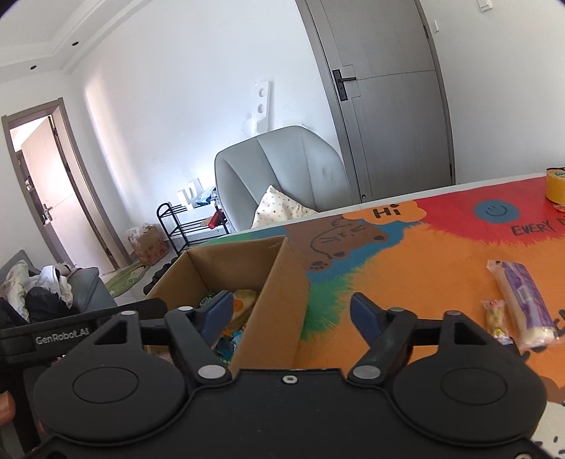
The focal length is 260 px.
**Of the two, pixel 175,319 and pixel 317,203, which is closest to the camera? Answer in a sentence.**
Pixel 175,319 sits closer.

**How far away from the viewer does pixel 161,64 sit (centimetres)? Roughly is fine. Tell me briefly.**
About 165cm from the camera.

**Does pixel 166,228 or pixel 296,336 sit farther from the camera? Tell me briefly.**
Pixel 166,228, I'd say.

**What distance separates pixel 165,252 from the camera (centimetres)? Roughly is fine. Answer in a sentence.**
It's 245cm away.

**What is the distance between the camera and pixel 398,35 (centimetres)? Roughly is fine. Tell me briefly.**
Roughly 134cm from the viewpoint.

